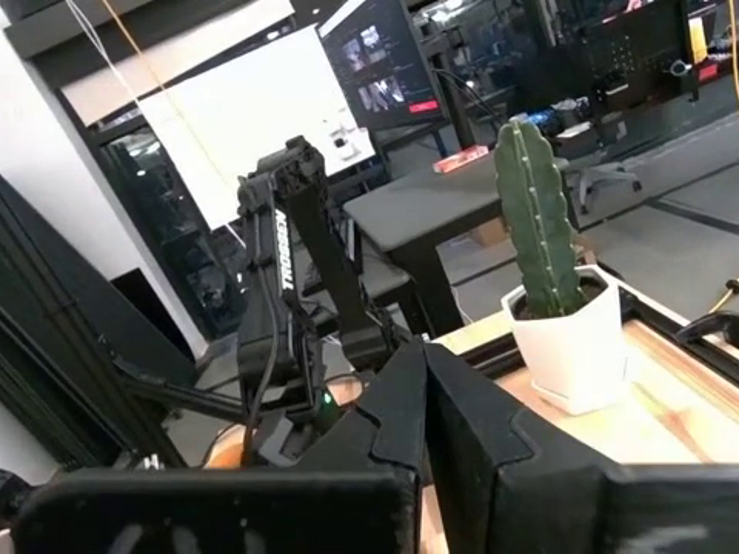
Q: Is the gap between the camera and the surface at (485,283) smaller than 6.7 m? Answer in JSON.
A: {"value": true}
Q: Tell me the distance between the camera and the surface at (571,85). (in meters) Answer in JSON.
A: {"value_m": 2.4}
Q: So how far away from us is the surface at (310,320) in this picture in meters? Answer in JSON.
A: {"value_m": 0.5}
